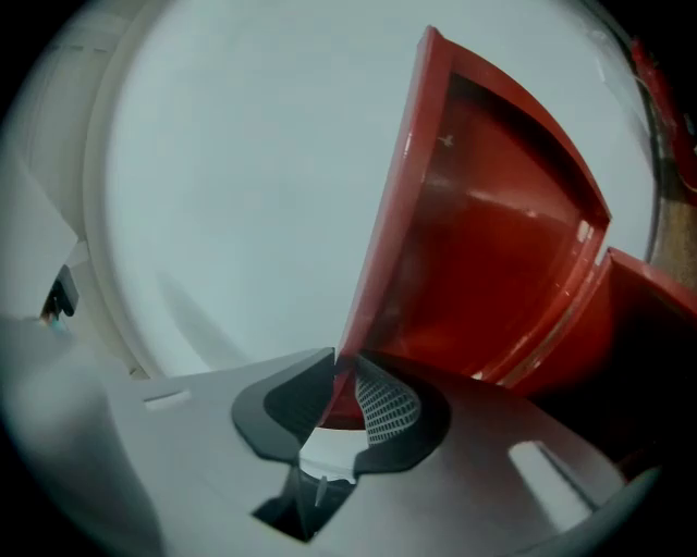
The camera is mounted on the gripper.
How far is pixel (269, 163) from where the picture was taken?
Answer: roughly 4.1 inches
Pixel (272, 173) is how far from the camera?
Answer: roughly 4.2 inches
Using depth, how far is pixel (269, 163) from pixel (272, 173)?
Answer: roughly 0.3 inches
